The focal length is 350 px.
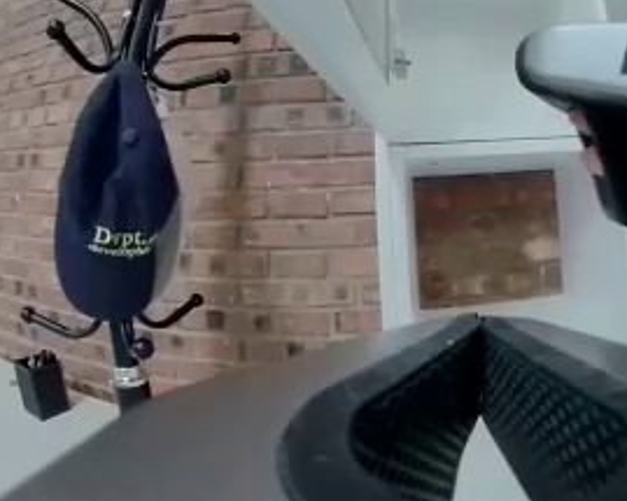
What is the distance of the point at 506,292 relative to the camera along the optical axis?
24.79 inches

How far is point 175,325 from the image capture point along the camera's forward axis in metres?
0.866

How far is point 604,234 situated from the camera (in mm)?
346

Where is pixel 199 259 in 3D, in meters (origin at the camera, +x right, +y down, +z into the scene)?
(-0.244, 0.024, 0.827)

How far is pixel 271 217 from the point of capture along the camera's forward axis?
0.762 meters

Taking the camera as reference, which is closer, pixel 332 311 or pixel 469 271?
pixel 469 271

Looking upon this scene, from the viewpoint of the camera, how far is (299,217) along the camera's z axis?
0.743 meters

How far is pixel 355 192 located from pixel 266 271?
0.243 metres

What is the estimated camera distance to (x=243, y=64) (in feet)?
2.482

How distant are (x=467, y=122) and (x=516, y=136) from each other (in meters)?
0.059

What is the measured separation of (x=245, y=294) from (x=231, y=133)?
0.333 meters

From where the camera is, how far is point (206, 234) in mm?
815

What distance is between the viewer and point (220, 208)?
0.798 m

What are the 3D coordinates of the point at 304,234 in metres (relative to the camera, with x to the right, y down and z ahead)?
(-0.019, -0.032, 0.743)

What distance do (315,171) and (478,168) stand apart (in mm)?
341

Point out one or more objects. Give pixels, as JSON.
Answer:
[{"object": "coat rack", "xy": [143, 15]}]

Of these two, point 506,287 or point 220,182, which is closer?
point 506,287
